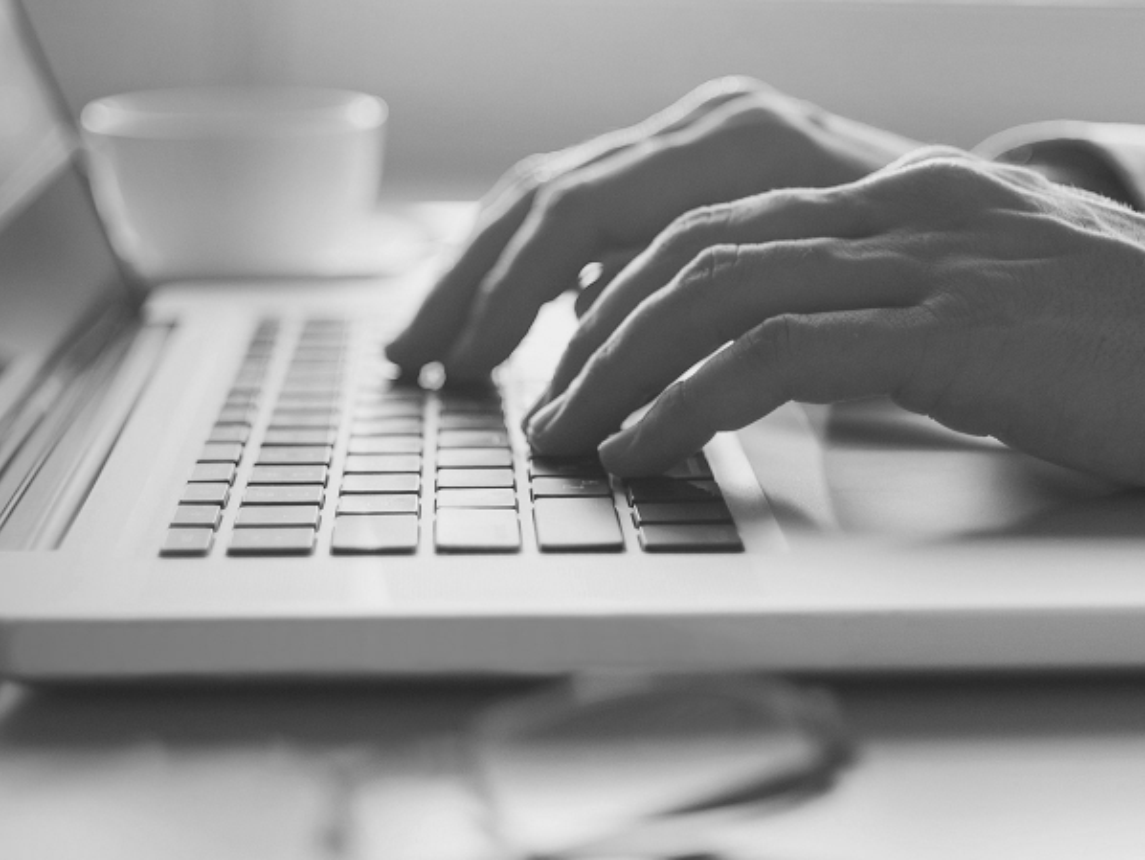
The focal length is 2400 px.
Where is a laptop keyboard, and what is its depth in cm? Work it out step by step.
Position in the image: (408, 470)
Endpoints: (207, 441), (736, 527)
Apparent size = √((736 − 207)² + (527 − 441)²) = 536 px
Real size ≈ 9.7 cm
Depth = focal length × real size ÷ apparent size = 2400 × 9.7 ÷ 536 = 43.4 cm
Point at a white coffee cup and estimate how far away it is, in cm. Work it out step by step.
Position in the image: (236, 177)
Endpoints: (92, 173), (376, 182)
Apparent size = √((376 − 92)² + (182 − 173)²) = 284 px
Real size ≈ 8.6 cm
Depth = focal length × real size ÷ apparent size = 2400 × 8.6 ÷ 284 = 72.7 cm
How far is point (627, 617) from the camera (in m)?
0.352
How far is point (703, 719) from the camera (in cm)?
33.1
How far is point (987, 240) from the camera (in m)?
0.444
